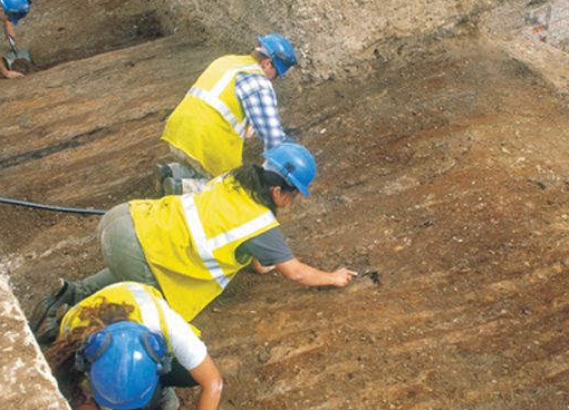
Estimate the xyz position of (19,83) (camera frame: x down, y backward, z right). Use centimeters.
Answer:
(-104, -531, -225)

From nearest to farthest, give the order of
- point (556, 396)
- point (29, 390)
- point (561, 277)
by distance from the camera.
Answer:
point (29, 390), point (556, 396), point (561, 277)

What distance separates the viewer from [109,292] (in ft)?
8.33

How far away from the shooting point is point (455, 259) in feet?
11.0

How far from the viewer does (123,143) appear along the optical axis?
471 cm

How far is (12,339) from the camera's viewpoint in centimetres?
201

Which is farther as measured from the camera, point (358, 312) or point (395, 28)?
point (395, 28)

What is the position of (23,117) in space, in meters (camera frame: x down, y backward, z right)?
(-0.69, -4.95, -2.06)

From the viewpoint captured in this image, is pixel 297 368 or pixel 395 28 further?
pixel 395 28

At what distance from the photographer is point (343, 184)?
13.1 feet

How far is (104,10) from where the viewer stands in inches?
270

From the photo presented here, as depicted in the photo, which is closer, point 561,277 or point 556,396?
point 556,396

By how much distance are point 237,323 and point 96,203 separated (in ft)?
5.38

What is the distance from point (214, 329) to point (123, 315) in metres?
0.87

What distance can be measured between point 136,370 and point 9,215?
247 cm

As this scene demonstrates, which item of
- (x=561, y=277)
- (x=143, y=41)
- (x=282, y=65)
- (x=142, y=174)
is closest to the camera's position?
(x=561, y=277)

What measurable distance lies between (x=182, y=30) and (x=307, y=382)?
3.98 metres

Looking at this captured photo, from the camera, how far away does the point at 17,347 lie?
78.4 inches

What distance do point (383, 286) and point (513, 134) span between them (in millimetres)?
1668

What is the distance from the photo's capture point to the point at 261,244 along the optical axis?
9.30ft

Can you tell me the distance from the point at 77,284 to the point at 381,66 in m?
2.79

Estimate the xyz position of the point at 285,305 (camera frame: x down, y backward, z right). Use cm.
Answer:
(56, -328, 1)

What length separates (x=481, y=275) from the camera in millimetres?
3223
